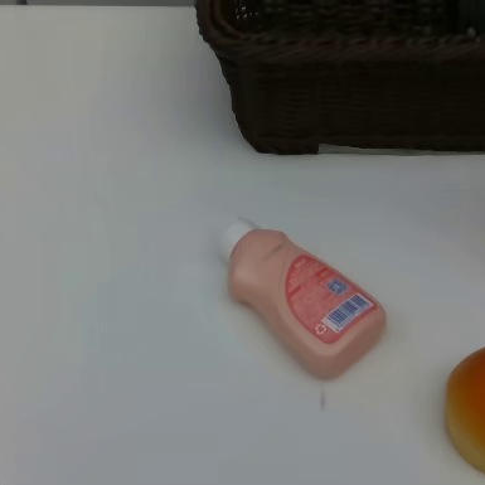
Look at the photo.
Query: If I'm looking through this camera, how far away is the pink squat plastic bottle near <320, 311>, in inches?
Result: I'd estimate 16.2in.
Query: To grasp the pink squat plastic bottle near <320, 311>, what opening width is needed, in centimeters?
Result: 4.7cm
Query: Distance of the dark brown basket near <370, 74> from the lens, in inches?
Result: It's about 18.3in away.
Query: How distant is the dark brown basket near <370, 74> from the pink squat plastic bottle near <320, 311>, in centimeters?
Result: approx 15.7cm
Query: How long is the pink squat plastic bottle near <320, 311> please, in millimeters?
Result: Around 110mm long.
